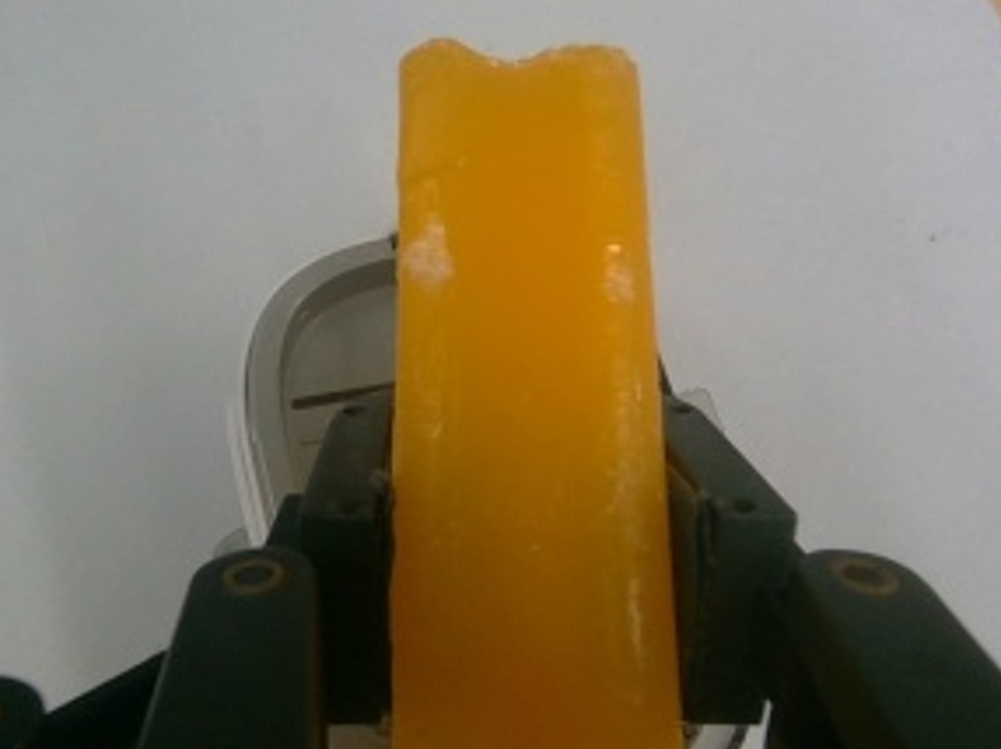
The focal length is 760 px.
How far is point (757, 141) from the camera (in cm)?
22.6
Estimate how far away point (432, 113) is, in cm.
9.0
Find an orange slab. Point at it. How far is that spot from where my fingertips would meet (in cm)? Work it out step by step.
Where the fingertips would meet: pixel (507, 453), depth ≈ 11.2 cm
Orange slab: pixel (523, 425), depth ≈ 8.2 cm
Forward = object depth - fingertip depth = 8.2 - 11.2 = -3.0 cm
Right of the fingertips ≈ -0.1 cm
Down from the fingertips ≈ -0.5 cm
Total distance = √(forward² + right² + down²) = √((-3.0)² + (-0.1)² + (-0.5)²) = 3.0 cm
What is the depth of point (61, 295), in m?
0.211
